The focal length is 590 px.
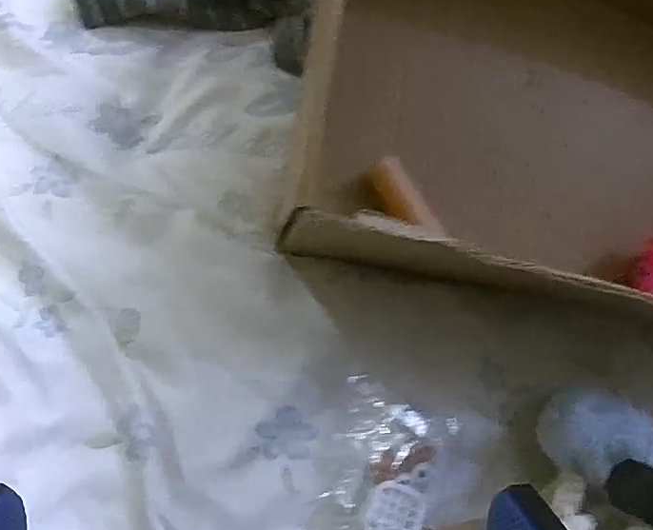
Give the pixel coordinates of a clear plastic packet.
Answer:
(385, 481)

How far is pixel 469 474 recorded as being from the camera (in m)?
0.22

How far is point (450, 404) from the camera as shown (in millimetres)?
229

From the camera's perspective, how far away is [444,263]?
0.19 m

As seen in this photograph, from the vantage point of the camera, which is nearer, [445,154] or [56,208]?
[56,208]

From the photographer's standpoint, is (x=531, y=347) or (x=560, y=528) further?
(x=531, y=347)

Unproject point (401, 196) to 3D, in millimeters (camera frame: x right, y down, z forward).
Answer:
(31, -29, 243)

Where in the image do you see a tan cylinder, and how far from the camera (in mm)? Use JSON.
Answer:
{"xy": [402, 190], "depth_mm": 243}

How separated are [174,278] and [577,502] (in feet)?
0.58

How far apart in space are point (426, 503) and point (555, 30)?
0.24 meters

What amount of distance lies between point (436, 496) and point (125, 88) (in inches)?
9.15

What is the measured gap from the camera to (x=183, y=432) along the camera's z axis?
20.2 centimetres

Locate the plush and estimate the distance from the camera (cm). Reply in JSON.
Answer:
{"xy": [615, 433], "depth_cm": 18.6}

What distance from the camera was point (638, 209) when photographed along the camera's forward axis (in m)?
0.28

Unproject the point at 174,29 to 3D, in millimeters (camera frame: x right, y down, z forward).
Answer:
(-78, -127, 289)

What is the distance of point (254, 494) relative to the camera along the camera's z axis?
198mm

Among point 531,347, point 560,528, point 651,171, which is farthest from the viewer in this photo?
point 651,171

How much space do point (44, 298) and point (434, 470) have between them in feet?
0.55

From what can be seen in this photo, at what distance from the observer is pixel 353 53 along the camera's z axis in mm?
265

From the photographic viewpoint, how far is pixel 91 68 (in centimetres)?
26.8
